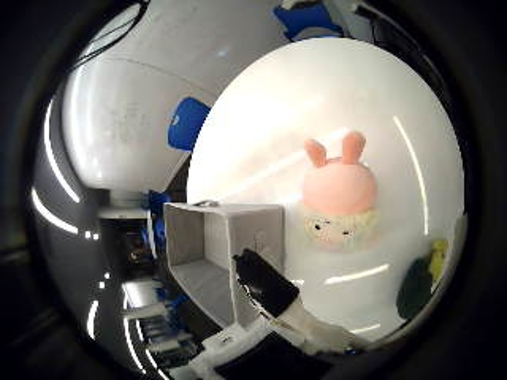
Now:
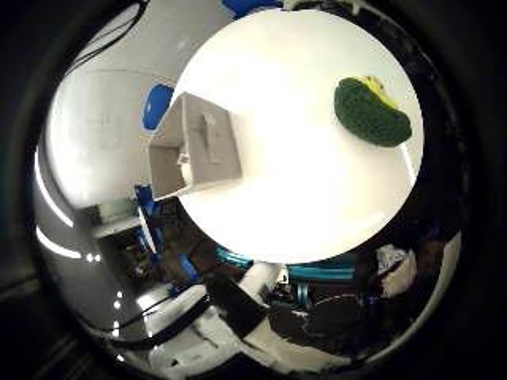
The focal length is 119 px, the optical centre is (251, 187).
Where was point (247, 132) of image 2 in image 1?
[306, 256]
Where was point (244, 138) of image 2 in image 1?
[299, 261]
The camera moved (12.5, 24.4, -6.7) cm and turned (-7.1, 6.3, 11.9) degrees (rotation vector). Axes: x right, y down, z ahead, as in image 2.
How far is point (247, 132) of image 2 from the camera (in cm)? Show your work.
Match in image 1: (306, 256)
Lens distortion: too large to triangulate
Depth ≈ 30.7 cm
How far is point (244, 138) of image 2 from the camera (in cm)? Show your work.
Match in image 1: (299, 261)
Lens distortion: too large to triangulate
Depth ≈ 31.6 cm
